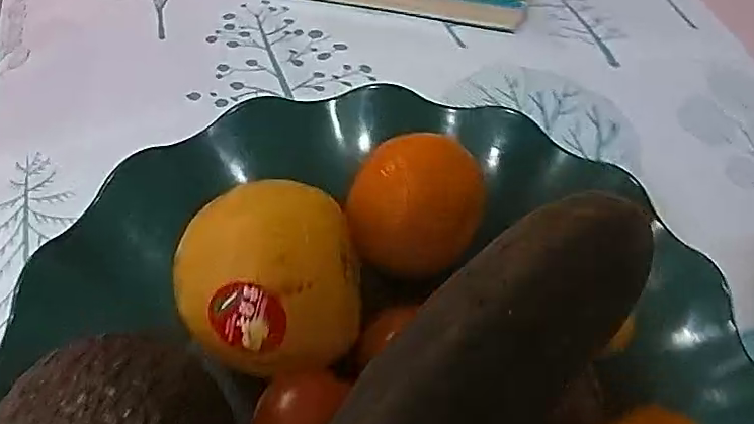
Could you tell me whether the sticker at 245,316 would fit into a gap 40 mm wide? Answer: yes
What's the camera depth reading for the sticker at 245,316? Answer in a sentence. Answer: Looking through the camera, the sticker at 245,316 is about 148 mm away.
